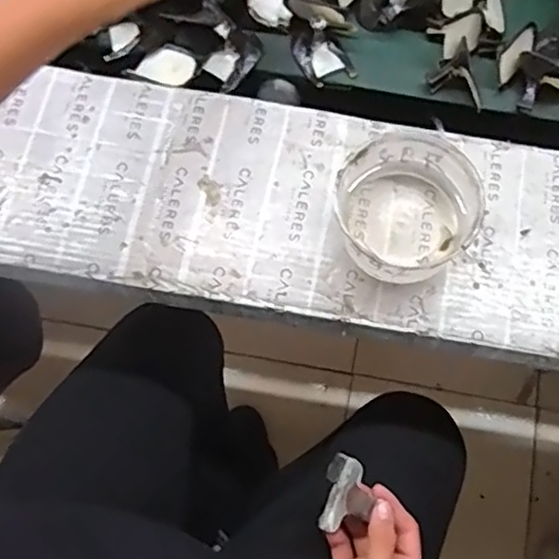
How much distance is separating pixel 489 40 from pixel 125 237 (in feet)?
1.33

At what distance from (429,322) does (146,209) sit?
267 millimetres

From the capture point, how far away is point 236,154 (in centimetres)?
59.2

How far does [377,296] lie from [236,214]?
14.5 centimetres

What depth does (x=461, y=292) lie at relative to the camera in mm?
533

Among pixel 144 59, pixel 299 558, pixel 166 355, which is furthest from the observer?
pixel 166 355

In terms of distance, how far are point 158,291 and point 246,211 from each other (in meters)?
0.10

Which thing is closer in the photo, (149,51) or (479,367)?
(149,51)

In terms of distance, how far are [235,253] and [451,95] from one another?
0.884 feet

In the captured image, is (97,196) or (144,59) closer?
(97,196)

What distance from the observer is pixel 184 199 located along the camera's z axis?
22.86 inches

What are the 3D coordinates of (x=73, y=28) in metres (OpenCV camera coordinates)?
(-0.138, -0.170, 0.451)

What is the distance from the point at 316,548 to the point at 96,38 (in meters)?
0.53

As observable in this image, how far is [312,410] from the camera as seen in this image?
1336 mm

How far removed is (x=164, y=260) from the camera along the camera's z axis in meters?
0.56

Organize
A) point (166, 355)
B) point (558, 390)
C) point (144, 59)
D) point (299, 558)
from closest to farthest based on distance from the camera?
1. point (299, 558)
2. point (144, 59)
3. point (166, 355)
4. point (558, 390)

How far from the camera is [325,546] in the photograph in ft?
1.75

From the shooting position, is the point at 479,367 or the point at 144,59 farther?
the point at 479,367

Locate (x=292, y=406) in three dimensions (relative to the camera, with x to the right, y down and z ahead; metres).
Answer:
(0.029, 0.266, 1.333)

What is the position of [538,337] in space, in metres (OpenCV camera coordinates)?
(0.219, 0.049, 0.520)

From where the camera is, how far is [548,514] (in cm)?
125.7

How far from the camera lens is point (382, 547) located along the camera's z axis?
486 mm

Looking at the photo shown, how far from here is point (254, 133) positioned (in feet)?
1.96
